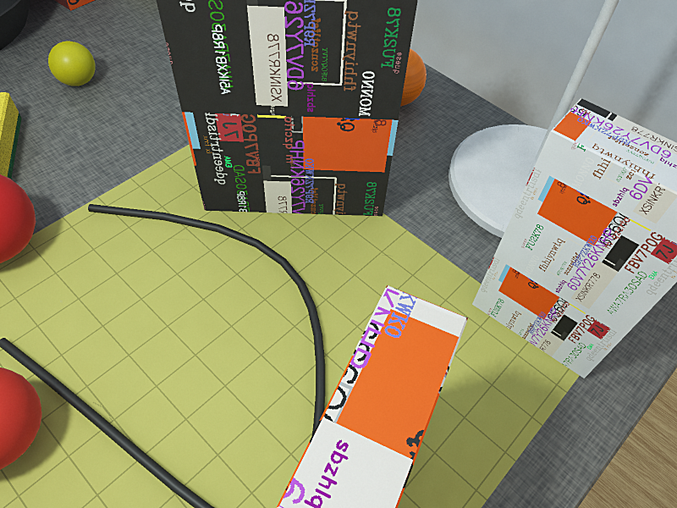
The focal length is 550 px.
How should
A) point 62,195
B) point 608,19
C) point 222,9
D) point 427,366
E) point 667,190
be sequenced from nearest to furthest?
1. point 427,366
2. point 667,190
3. point 222,9
4. point 608,19
5. point 62,195

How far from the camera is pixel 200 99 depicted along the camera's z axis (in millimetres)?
382

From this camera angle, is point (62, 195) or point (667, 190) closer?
point (667, 190)

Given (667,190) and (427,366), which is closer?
(427,366)

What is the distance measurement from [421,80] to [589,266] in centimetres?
28.4

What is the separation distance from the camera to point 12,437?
1.041 feet

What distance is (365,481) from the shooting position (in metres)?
0.194

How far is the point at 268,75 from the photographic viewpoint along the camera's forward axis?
0.366m

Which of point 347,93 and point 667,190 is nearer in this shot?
point 667,190

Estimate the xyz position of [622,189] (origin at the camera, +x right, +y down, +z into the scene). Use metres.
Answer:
(0.146, -0.033, 0.284)

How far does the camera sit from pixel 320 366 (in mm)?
387

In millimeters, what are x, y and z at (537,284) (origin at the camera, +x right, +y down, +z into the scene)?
(133, 20, 368)

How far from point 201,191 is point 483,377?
265mm

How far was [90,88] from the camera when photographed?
22.39 inches

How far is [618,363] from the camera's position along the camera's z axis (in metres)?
0.406

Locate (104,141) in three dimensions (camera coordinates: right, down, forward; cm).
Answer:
(-22.2, -10.6, 52.3)

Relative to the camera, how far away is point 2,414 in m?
0.314

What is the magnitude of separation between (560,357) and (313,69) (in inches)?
10.51

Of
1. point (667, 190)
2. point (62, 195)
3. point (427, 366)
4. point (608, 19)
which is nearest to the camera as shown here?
point (427, 366)

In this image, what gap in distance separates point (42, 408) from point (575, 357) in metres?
0.366

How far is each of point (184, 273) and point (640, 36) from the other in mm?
464

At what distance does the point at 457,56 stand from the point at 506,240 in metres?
0.396

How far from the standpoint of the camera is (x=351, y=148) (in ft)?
1.370
